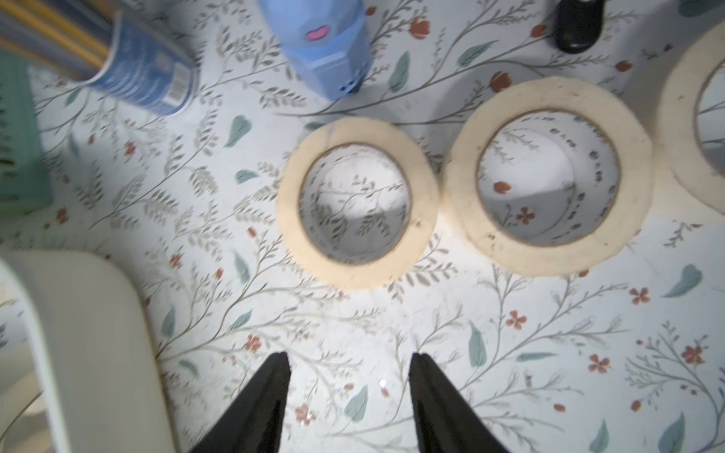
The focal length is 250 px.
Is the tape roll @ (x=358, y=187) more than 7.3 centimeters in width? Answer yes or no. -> Yes
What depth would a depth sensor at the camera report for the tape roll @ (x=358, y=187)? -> 21.7 centimeters or so.
